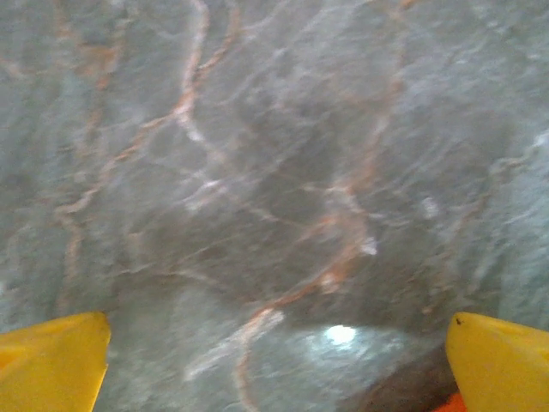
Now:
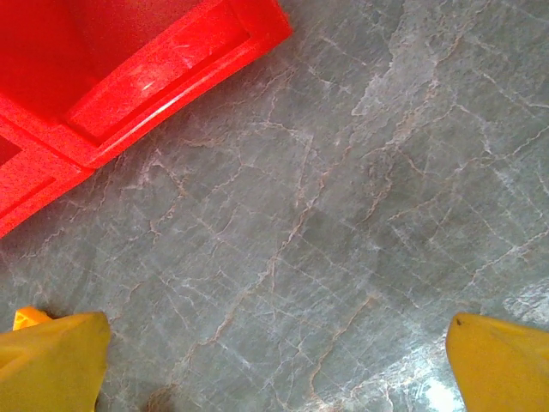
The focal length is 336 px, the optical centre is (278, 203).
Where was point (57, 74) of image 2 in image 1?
out of view
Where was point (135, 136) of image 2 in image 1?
out of view
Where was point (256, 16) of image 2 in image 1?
out of view
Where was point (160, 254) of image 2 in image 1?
out of view
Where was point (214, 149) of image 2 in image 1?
out of view
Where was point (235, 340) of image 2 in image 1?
out of view
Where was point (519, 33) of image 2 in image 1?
out of view
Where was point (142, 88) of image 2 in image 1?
out of view
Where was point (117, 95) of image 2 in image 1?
out of view
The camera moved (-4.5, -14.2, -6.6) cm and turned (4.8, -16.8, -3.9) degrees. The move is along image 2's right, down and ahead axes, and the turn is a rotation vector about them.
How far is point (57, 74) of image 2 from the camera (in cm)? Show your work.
Same point in image 1: out of view, so can't triangulate
Depth by eye ~ 16.4 cm
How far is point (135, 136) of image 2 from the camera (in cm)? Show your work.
Same point in image 1: out of view, so can't triangulate
Depth by eye ~ 16.1 cm
